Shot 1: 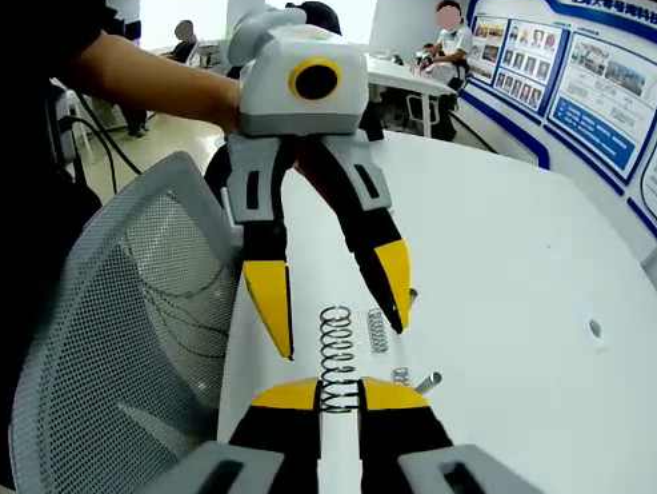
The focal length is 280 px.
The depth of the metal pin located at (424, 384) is 22.6 centimetres.
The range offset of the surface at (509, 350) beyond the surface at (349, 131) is 12.5 centimetres.
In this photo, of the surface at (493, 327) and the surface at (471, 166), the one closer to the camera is the surface at (493, 327).
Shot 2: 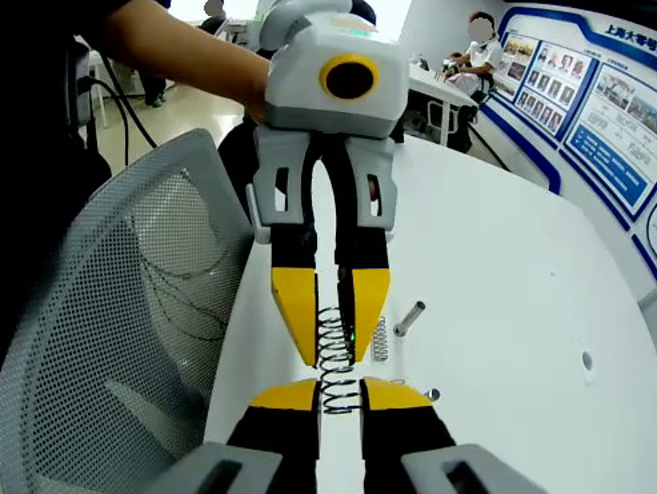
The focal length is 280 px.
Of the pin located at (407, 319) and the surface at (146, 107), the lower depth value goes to the pin located at (407, 319).
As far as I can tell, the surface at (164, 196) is 25.0 centimetres from the camera.
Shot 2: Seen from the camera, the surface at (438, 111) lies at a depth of 208.7 centimetres.
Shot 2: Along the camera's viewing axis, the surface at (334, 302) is 33.0 centimetres out.
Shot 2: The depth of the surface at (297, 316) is 13.1 centimetres.
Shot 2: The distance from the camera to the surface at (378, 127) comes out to 15.0 centimetres.
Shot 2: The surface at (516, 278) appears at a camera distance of 43.1 centimetres.
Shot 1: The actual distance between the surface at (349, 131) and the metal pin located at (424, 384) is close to 22.0 centimetres.
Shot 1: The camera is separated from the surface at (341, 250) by 40.2 centimetres.
